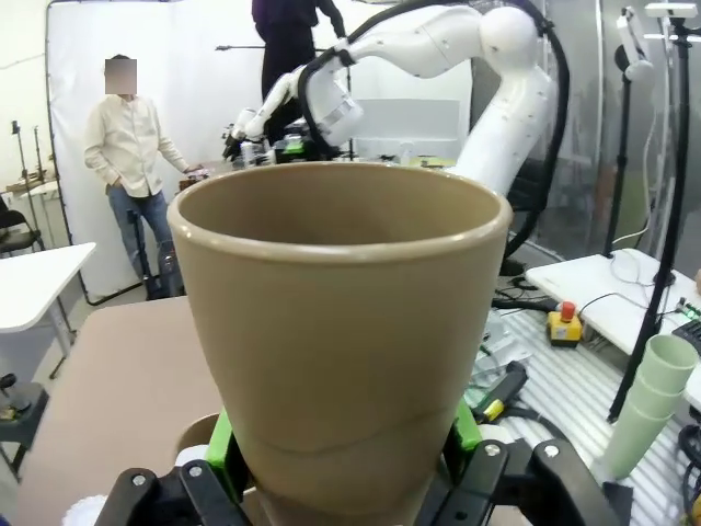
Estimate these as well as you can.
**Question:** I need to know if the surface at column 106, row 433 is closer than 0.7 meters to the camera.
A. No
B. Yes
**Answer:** B

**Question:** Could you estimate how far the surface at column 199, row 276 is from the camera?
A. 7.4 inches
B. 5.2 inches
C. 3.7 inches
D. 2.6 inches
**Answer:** D

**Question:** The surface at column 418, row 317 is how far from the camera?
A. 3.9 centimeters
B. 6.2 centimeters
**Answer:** B

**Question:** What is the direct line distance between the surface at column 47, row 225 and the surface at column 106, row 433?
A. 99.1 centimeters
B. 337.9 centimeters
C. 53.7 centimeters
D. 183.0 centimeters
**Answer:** B

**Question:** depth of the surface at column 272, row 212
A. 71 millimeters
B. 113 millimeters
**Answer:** B

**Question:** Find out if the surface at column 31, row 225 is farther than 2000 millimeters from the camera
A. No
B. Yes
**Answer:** B

